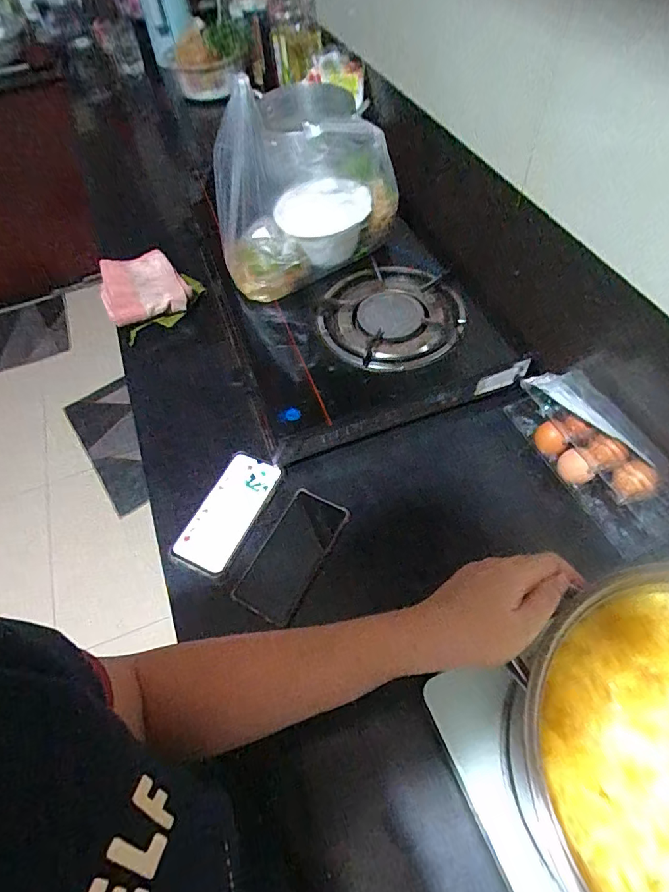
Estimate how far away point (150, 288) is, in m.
0.821
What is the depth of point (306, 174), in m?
0.580
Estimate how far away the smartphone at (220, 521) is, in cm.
60.6
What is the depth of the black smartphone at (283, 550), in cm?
57.4
